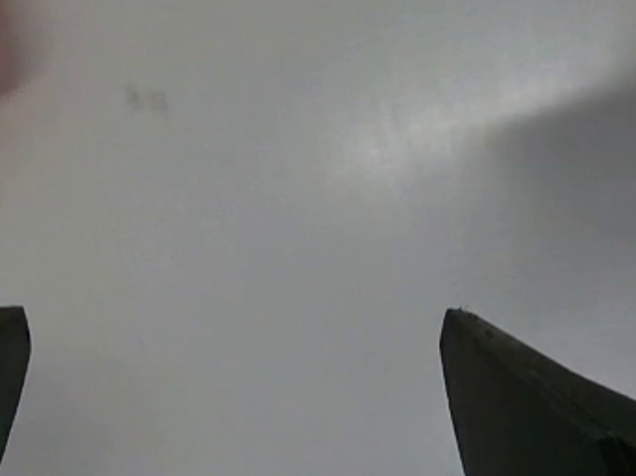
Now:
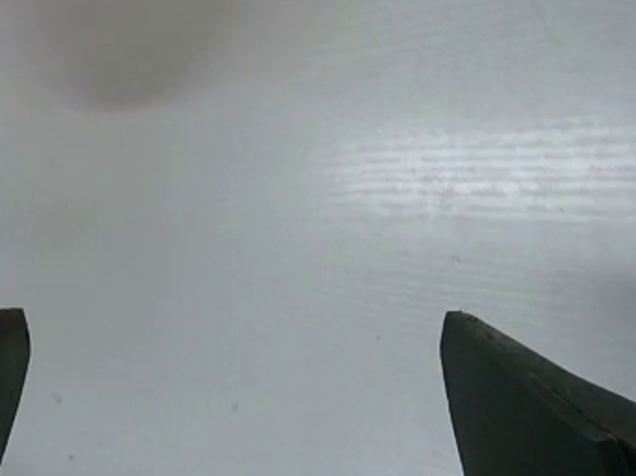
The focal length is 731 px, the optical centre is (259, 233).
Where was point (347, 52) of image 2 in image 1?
[365, 328]
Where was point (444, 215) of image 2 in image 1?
out of view
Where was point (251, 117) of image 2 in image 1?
[262, 396]
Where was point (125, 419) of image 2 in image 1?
out of view
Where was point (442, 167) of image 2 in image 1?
hidden
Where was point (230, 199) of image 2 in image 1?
out of view
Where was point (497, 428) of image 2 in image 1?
on the gripper
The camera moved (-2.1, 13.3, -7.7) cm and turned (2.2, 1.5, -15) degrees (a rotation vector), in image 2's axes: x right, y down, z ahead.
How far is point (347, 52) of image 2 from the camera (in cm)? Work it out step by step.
Same point in image 1: (365, 328)
Lens distortion: small
With the camera's turn undone = (365, 328) rotated by (-2.2, -1.5, 15) degrees = (314, 378)
Disparity in y = 378 − 52 = 326 px
Pixels from centre = 378 − 233 = 145 px
Depth = (focal length × move down − pixels from centre × move ahead) / disparity = (731 × 13.3 − 145 × (-7.7)) / 326 = (9722.3 − (-1116.5)) / 326 = 10838.8 / 326 = 33.2 cm
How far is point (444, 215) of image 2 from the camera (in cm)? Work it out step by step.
Same point in image 1: out of view, so can't triangulate
Estimated depth ≈ 30.5 cm
